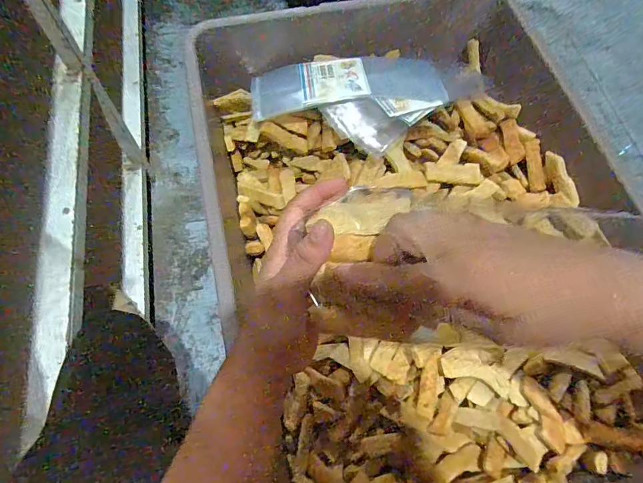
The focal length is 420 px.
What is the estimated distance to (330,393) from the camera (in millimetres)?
416

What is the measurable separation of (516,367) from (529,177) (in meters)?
0.214

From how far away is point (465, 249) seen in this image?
17.68 inches

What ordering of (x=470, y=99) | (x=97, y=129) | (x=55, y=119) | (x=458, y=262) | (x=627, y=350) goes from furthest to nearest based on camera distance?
1. (x=97, y=129)
2. (x=55, y=119)
3. (x=470, y=99)
4. (x=458, y=262)
5. (x=627, y=350)

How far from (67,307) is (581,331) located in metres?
0.557

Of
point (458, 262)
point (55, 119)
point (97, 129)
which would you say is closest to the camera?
point (458, 262)

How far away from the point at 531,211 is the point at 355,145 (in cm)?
20.3

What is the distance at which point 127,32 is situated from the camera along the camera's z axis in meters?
1.029

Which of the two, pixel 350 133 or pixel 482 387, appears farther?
pixel 350 133

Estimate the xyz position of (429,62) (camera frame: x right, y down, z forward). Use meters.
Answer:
(0.138, -0.229, 0.539)

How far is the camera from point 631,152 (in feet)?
1.282

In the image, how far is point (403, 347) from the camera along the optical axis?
16.56 inches

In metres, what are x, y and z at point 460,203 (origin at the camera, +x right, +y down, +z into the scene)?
(0.152, -0.041, 0.460)

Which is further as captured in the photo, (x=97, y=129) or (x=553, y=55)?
(x=97, y=129)

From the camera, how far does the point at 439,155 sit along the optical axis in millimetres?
475

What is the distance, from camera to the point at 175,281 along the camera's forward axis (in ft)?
3.269

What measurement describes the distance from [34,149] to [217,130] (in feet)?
0.859

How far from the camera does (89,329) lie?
513 mm

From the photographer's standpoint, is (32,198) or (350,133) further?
(32,198)

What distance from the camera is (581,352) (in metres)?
0.377

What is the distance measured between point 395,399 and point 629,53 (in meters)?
0.385

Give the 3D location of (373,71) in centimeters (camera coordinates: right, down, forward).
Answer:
(6.3, -20.3, 50.5)

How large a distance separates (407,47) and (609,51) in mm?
230
